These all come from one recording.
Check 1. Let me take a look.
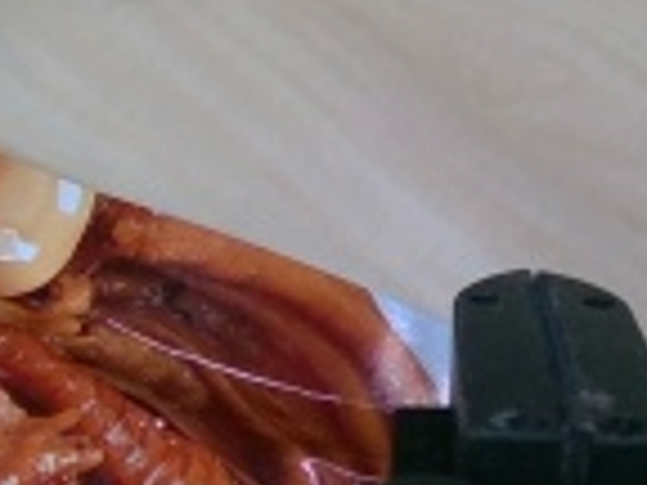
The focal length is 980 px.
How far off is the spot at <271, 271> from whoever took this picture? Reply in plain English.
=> I'd estimate 130 mm.
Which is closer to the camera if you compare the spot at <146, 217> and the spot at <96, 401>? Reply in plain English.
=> The spot at <96, 401> is closer to the camera.
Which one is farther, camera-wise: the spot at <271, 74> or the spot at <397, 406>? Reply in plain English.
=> My answer is the spot at <271, 74>.
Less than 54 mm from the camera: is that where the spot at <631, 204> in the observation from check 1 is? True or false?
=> False.
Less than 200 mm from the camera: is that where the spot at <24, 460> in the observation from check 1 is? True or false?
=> True.
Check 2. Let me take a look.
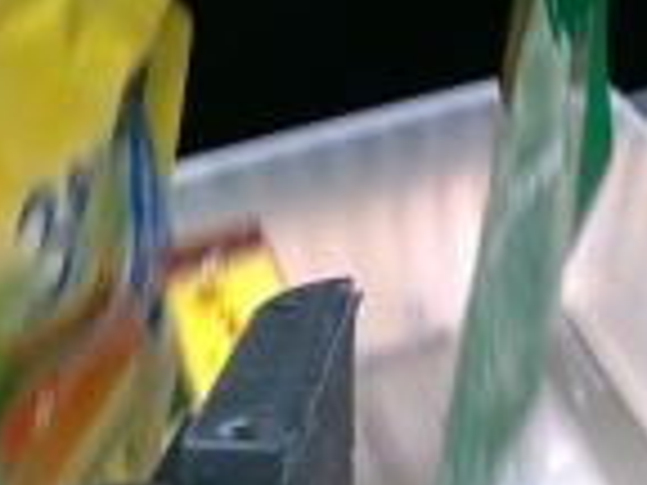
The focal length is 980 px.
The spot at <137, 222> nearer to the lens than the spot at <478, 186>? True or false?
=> True.
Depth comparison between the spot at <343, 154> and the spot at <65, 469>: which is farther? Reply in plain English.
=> The more distant is the spot at <343, 154>.
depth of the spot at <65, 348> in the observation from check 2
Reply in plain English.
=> Somewhere near 197 mm.
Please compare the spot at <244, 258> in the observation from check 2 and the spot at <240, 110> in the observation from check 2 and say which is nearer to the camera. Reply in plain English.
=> The spot at <244, 258> in the observation from check 2 sits closer.
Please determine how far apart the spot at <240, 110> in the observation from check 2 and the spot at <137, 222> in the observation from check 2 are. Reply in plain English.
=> roughly 756 mm
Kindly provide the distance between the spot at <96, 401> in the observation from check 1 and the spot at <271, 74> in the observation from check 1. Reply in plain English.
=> I get 68 mm.
